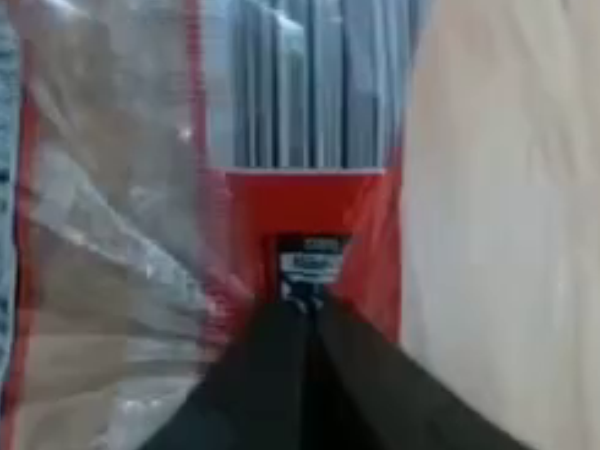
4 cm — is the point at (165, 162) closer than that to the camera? no
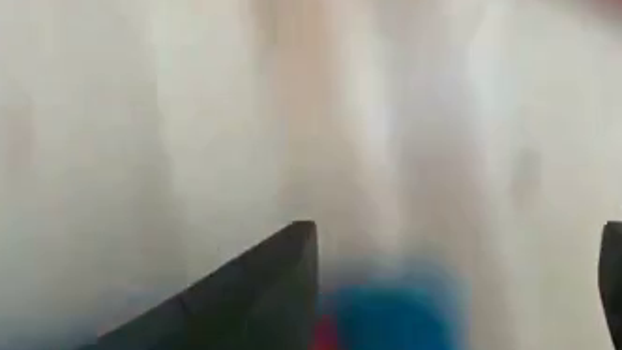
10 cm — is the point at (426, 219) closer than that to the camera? no
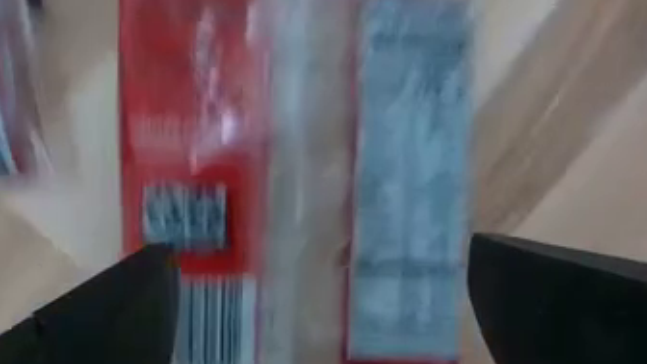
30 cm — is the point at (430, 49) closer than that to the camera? yes
